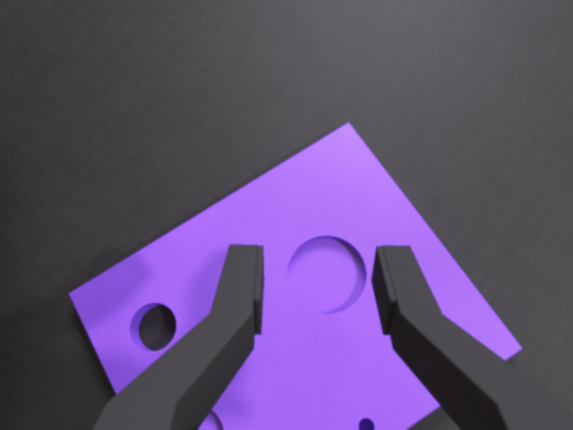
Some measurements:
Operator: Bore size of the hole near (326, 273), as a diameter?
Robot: Approx. 3 cm.
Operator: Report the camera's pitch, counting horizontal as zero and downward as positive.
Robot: Approx. 72 deg.
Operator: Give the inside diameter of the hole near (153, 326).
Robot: Approx. 2 cm.
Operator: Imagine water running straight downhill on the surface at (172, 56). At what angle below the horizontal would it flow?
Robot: Approx. 0 deg.
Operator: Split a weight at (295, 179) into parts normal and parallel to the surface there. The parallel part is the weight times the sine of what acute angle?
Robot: Approx. 0 deg.
